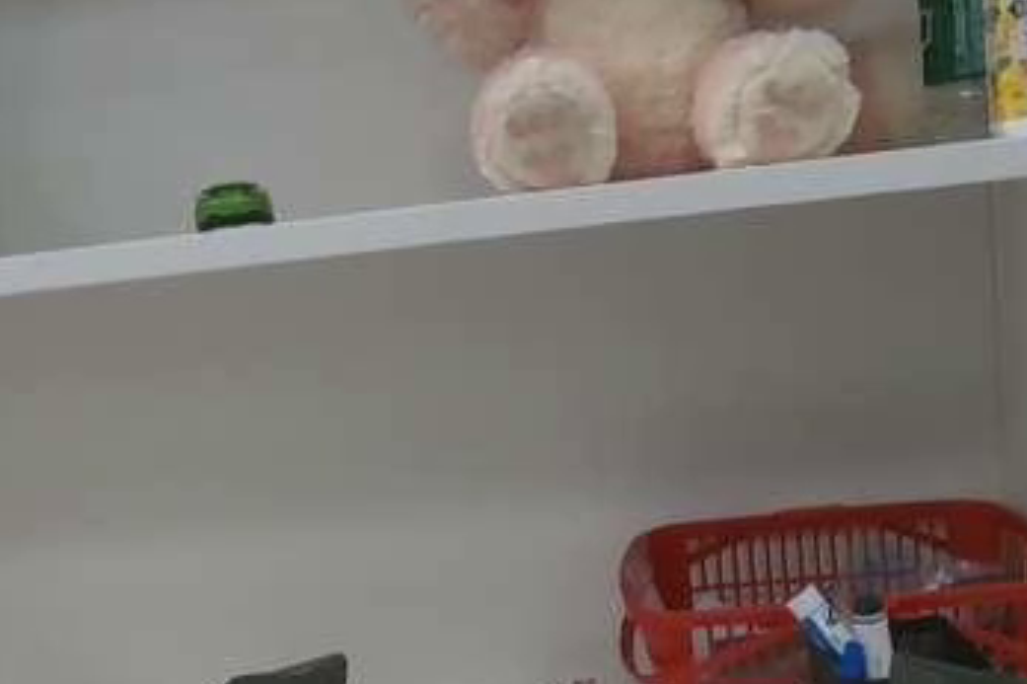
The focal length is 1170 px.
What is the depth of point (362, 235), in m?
0.55
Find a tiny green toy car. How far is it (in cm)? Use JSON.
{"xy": [229, 208], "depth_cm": 59.4}
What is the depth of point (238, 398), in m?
0.82
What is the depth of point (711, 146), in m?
0.56
